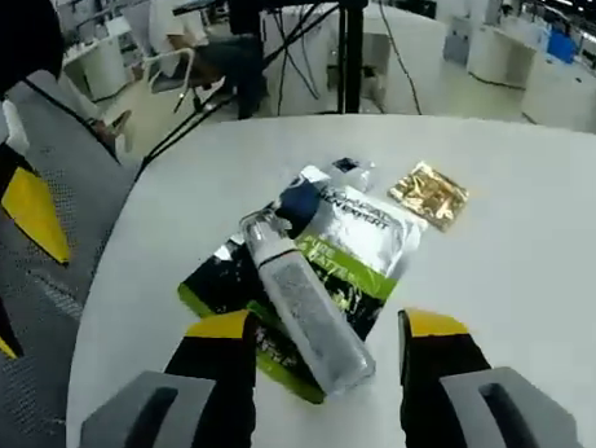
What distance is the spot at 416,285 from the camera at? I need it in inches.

approximately 6.7 inches

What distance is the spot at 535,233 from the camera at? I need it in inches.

approximately 7.2 inches

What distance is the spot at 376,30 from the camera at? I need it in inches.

approximately 52.7 inches

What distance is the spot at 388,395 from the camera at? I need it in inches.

approximately 5.0 inches

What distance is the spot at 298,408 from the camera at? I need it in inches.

approximately 5.0 inches

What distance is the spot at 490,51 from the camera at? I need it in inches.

approximately 84.5 inches

